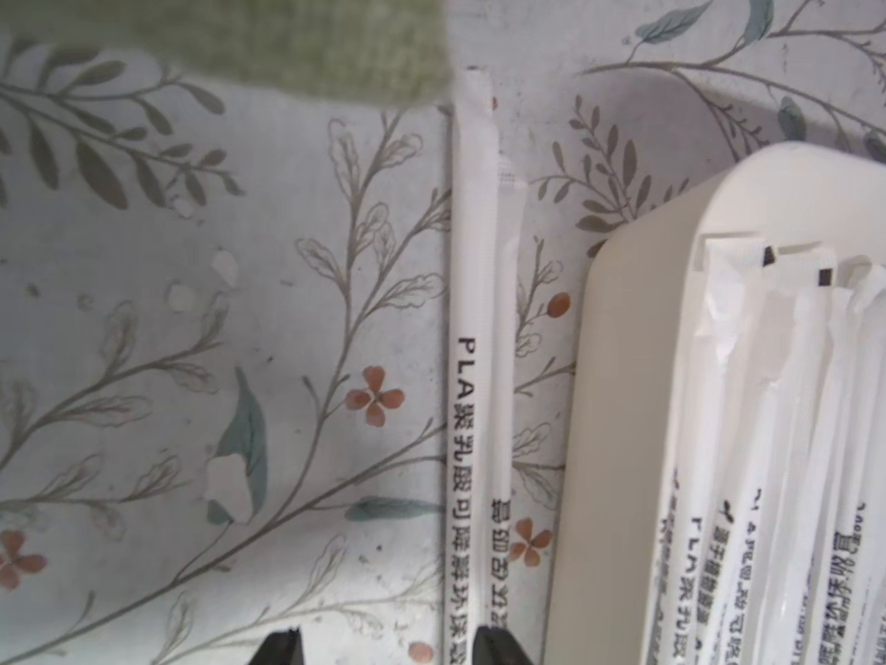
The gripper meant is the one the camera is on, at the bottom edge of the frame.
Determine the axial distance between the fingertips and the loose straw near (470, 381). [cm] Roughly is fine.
Roughly 5 centimetres.
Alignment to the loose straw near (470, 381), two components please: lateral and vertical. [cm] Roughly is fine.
Shift 2 centimetres right and 4 centimetres up.
